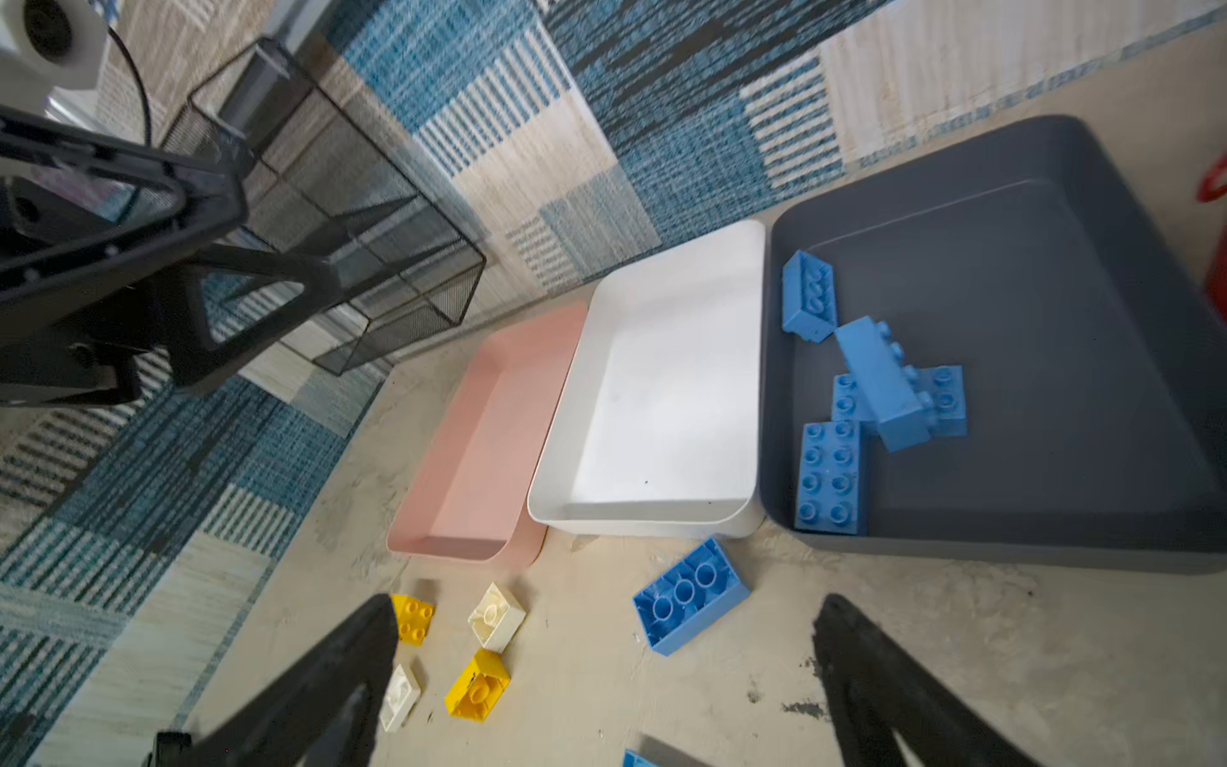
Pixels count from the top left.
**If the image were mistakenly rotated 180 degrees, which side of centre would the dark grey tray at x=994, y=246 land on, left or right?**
Left.

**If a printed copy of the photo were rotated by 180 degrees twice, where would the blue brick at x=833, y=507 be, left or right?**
Right.

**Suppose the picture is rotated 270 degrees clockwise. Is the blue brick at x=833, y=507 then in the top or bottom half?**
Top.

